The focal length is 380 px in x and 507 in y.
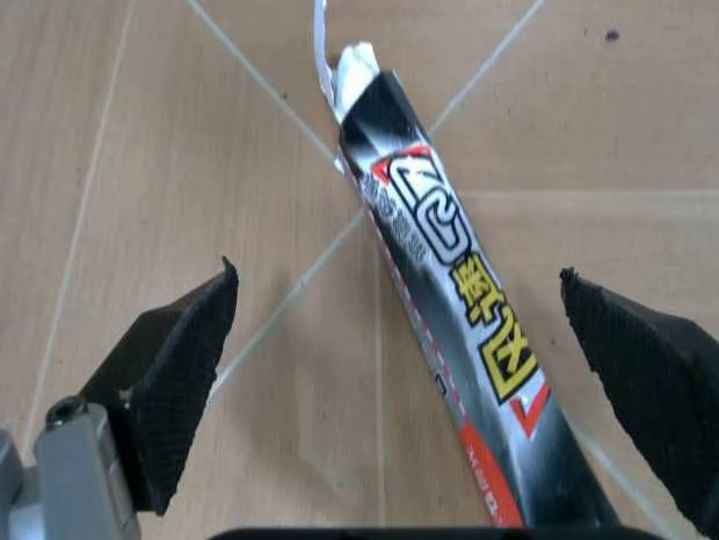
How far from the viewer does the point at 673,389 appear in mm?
76

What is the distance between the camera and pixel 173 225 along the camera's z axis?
0.17 metres

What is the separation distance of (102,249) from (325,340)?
0.11 metres

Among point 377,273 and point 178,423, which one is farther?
point 377,273

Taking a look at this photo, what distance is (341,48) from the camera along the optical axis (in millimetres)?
196

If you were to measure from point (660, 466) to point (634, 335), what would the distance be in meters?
0.02

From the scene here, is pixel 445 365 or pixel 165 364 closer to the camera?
pixel 165 364

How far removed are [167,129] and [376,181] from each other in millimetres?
110

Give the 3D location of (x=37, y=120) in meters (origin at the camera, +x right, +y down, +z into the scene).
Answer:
(-0.165, -0.057, 0.189)

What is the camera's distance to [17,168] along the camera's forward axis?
181 mm

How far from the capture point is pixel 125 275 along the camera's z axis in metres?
0.17

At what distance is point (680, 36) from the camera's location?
19.1 centimetres

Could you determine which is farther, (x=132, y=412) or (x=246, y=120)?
(x=246, y=120)

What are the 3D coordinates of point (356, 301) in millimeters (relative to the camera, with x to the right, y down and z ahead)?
(-1, 10, 163)

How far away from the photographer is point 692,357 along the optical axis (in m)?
0.07

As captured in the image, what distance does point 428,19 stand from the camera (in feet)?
0.65

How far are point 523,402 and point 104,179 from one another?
198 mm

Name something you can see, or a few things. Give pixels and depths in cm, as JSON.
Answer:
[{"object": "long flattened tube box", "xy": [460, 326], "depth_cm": 13.5}]
